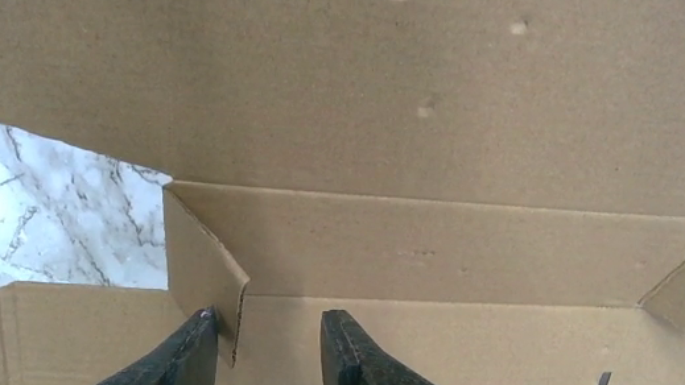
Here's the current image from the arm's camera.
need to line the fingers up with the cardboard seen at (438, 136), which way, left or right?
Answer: Right.
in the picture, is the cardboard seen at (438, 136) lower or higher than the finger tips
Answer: Higher.
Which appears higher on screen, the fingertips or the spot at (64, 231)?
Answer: The spot at (64, 231).
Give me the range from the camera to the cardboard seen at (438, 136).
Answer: 0.130 m.
